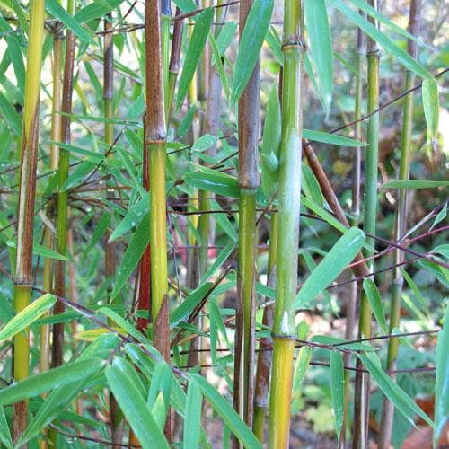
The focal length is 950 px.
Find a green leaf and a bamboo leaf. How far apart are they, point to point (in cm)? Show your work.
Green leaf: pixel (271, 144), depth ≈ 73.4 cm
Bamboo leaf: pixel (194, 52), depth ≈ 83.6 cm
Offset in the image plane ≈ 10.9 cm
Depth offset = 83.6 - 73.4 = 10.2 cm
Straight-line distance = √(offset in the image plane² + depth offset²) = √(10.9² + 10.2²) = 14.9 cm
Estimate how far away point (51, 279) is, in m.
1.020
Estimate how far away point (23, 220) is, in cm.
77.1
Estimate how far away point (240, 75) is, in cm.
71.5
